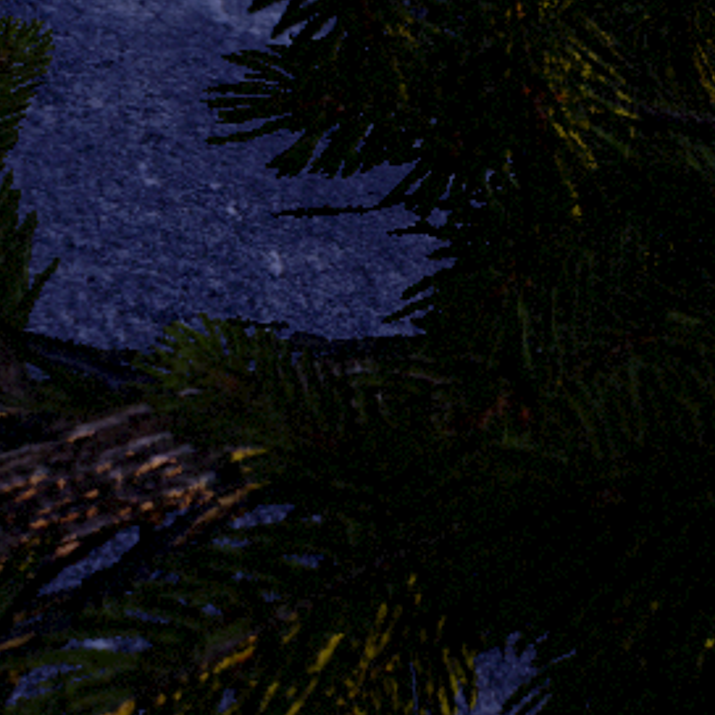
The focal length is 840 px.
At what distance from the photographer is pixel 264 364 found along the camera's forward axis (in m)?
0.81

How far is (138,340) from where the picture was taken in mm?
3321

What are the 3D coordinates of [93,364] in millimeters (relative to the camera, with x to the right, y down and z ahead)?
(-218, -2, 807)

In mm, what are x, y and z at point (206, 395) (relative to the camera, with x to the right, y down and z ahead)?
(-122, 27, 793)

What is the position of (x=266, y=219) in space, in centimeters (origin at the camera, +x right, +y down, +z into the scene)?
(-38, -63, 389)

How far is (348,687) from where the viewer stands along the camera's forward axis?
2.22ft

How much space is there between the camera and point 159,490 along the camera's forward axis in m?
0.75

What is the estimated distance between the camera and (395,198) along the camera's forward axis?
36.0 inches

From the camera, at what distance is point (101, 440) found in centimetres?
77

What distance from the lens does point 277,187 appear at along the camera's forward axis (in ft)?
13.3

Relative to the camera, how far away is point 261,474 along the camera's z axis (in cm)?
76

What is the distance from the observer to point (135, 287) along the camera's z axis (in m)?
3.46
